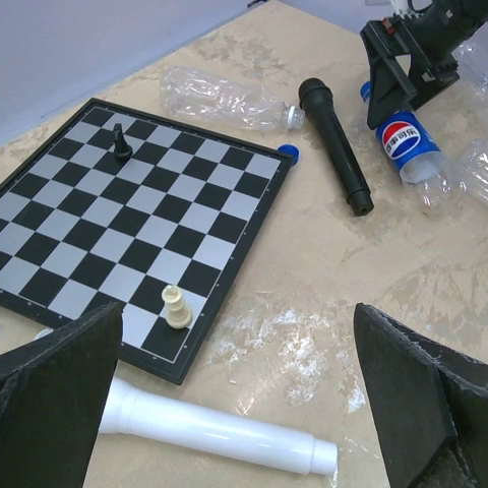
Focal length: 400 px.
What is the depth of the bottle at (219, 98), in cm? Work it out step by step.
True size ≈ 21.2 cm
Edge pixels: (161, 87), (304, 116)
Apparent size = sqrt((304 - 161)^2 + (116 - 87)^2) = 146 px
Distance from the camera = focal length * true size / apparent size = 400 * 21.2 / 146 = 58.1 cm
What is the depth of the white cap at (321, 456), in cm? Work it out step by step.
True size ≈ 2.1 cm
Edge pixels: (312, 455), (337, 458)
Apparent size = sqrt((337 - 312)^2 + (458 - 455)^2) = 25 px
Distance from the camera = focal length * true size / apparent size = 400 * 2.1 / 25 = 33.6 cm
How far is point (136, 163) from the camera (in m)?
0.503
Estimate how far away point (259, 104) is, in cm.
55.8
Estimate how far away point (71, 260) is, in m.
0.419
